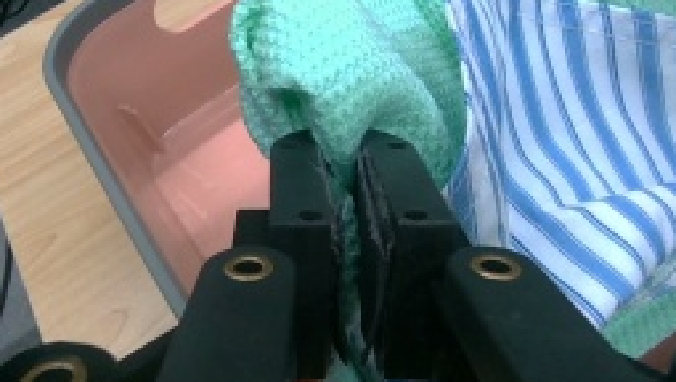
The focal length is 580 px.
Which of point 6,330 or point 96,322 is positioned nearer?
point 96,322

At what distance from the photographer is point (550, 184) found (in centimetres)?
12.7

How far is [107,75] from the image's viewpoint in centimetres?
26.1

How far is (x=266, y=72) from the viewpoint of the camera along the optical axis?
0.103 m

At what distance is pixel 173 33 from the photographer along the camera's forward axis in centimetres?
27.6

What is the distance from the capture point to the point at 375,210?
0.296 feet

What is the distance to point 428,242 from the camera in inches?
3.18

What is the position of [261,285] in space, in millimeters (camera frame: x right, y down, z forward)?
(-10, 12, 72)

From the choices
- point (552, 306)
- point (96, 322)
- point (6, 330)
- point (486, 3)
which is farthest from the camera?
point (6, 330)

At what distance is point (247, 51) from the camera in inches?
4.17

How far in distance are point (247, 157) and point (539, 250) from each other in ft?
0.651

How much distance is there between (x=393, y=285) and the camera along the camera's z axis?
8.2cm

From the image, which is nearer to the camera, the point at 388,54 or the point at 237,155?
the point at 388,54

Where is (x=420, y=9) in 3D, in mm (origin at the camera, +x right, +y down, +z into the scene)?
(18, -40, 129)

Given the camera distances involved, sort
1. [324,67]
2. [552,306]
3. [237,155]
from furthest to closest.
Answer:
[237,155]
[324,67]
[552,306]

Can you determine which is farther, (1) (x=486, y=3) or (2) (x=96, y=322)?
(2) (x=96, y=322)

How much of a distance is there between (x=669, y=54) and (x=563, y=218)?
0.179 feet

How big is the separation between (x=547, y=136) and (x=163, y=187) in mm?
210

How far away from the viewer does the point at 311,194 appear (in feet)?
0.294

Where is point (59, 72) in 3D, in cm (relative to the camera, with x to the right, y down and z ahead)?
(-11.4, -4.8, 22.8)

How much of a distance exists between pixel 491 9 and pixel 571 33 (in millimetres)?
21

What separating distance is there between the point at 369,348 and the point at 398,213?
2.4cm
